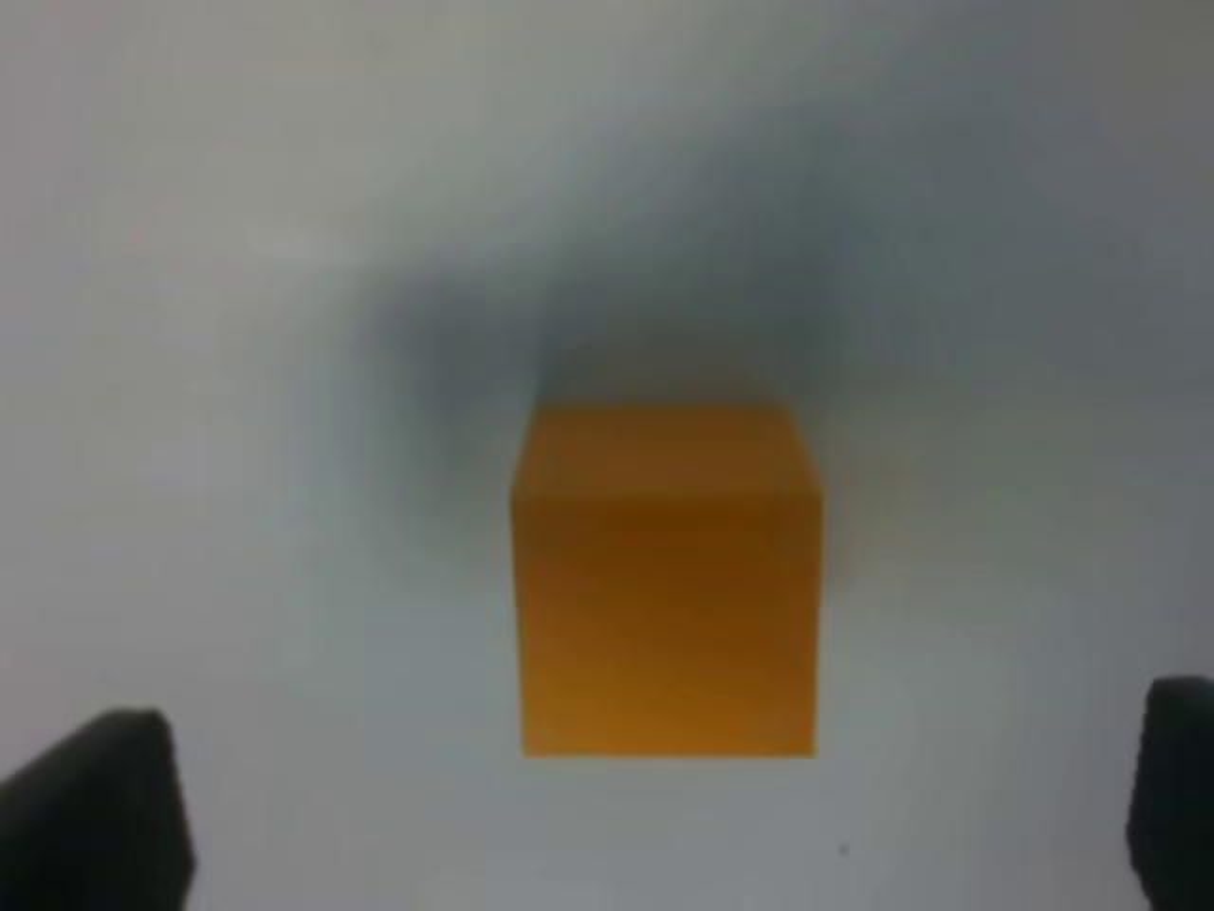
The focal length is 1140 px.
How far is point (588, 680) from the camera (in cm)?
15.2
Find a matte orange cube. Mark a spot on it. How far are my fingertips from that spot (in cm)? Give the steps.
Where the fingertips would meet: at (647, 756), depth ≈ 12.0 cm
Matte orange cube: at (666, 579), depth ≈ 14.7 cm
Forward = object depth − fingertip depth = 14.7 − 12.0 = 2.7 cm
Right of the fingertips ≈ 0.4 cm
Down from the fingertips ≈ -1.6 cm
Total distance = √(forward² + right² + down²) = √(2.7² + 0.4² + (-1.6)²) = 3.2 cm
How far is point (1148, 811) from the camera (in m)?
0.116
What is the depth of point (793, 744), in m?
0.154
